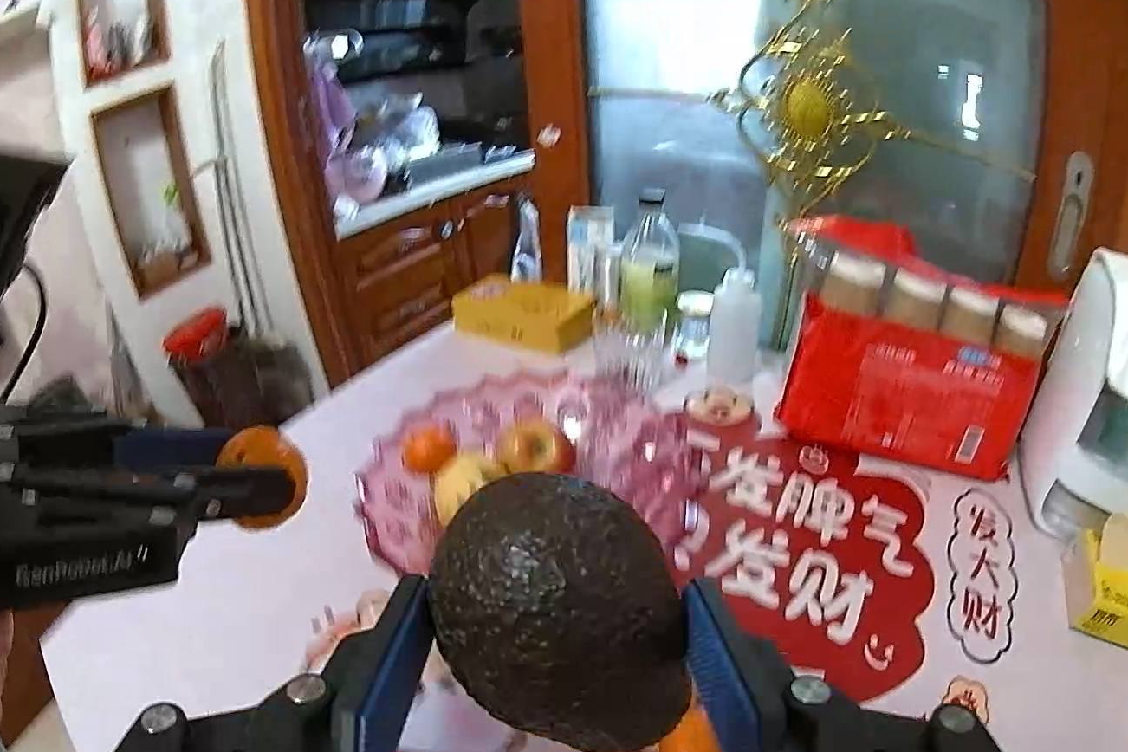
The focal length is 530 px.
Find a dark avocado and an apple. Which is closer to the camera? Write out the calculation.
Dark avocado: pixel (557, 610), depth ≈ 10.0 cm
Apple: pixel (528, 446), depth ≈ 44.5 cm
Depths: 10.0 < 44.5
Closer to the camera: dark avocado
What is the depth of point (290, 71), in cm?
88.0
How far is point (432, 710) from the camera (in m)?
0.325
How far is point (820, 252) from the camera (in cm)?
42.8
